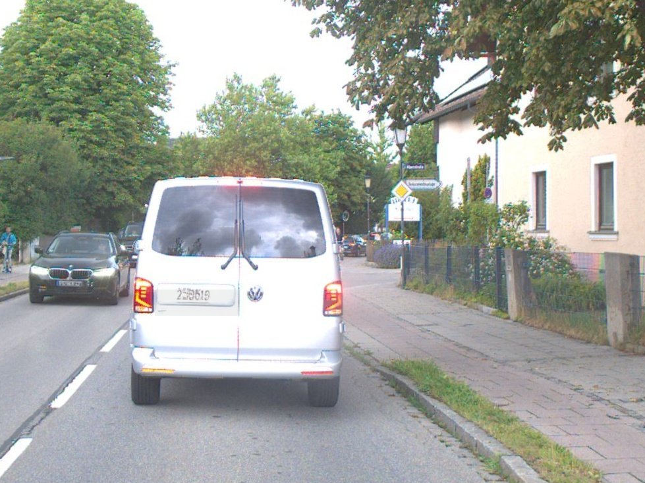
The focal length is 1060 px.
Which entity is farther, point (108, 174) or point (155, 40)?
point (155, 40)

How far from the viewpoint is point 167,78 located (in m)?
60.2

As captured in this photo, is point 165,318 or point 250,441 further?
point 165,318

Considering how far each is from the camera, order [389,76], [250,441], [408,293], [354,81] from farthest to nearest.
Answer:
[408,293] > [354,81] > [389,76] > [250,441]

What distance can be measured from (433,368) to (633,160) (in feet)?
39.9

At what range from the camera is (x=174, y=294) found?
28.6ft

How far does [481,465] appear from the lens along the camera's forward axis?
23.6 ft

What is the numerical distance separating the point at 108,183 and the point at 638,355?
4655 centimetres

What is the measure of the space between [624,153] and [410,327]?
7.20 meters

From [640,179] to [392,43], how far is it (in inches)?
411

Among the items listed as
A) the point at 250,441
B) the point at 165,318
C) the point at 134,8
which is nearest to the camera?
the point at 250,441

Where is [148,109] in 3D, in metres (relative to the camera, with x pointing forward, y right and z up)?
(59.27, -9.79, 7.11)

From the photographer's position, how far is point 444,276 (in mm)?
24207

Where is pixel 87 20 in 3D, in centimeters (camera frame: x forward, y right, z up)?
(5686, -1273, 1148)

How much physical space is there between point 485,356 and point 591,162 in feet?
38.2

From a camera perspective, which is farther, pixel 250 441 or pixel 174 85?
pixel 174 85

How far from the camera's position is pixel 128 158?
56676 mm

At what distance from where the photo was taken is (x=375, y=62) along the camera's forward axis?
12826 mm

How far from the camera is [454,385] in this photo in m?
9.70

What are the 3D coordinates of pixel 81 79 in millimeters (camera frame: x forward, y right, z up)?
(55200, -12706, 8124)

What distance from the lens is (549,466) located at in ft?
22.3

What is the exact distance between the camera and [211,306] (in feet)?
28.5

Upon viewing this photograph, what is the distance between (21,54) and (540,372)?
50.0m
